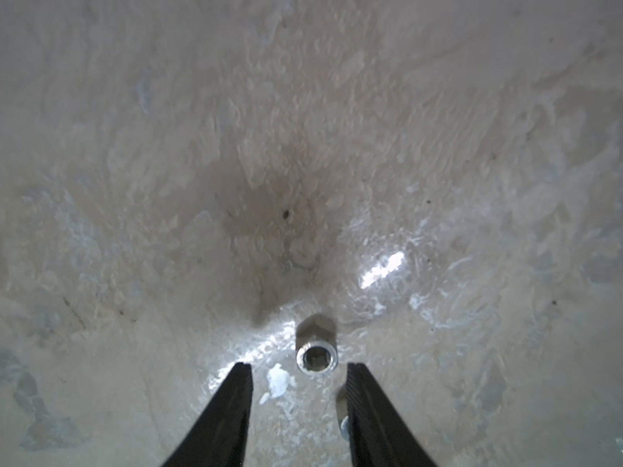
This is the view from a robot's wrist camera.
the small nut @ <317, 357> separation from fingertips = 1.7 cm.
